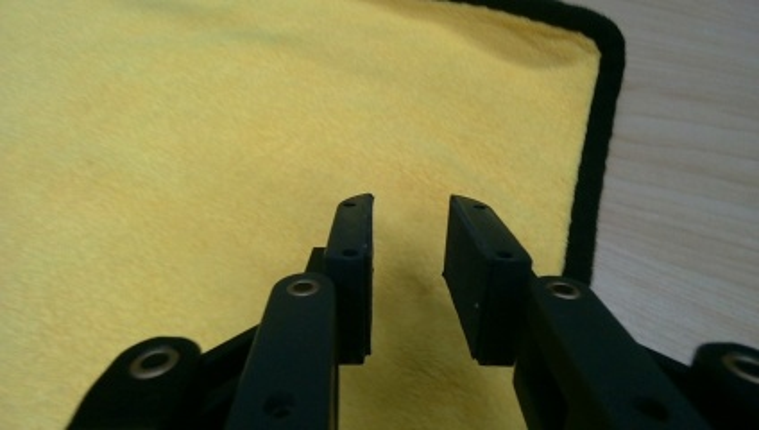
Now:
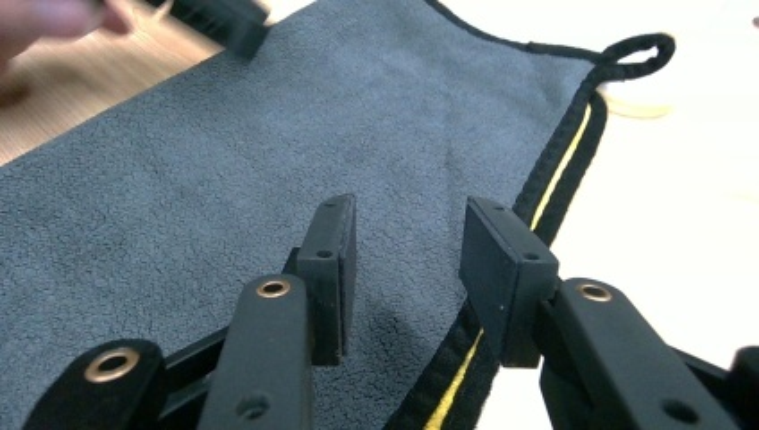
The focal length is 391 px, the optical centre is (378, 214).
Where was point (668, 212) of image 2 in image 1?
[319, 69]
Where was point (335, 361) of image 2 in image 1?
on the gripper
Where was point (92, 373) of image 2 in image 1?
on the gripper
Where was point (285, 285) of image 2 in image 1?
on the gripper
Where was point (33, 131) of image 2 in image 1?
out of view
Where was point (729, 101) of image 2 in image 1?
out of view
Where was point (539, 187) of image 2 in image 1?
moved
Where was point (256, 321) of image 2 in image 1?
on the gripper
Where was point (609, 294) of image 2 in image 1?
on the gripper
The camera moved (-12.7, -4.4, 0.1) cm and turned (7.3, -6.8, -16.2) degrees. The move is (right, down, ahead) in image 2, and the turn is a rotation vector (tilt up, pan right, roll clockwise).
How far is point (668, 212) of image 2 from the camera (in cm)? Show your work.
Match in image 1: (319, 69)
Lens distortion: small
With the camera's turn undone = (319, 69) rotated by (-7.3, 6.8, 16.2) degrees = (401, 120)
Shift in x = 401 − 668 = -267 px
Pixels from centre = 401 − 378 = 23 px
Depth = (focal length × move right − pixels from centre × move ahead) / shift = (391 × (-12.7) − 23 × 0.1) / (-267) = (-4965.7 − 2.3) / (-267) = -4968 / (-267) = 18.6 cm
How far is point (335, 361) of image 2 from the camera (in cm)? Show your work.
Match in image 1: it moves with the camera, so can't triangulate
Estimated depth ≈ 7.9 cm
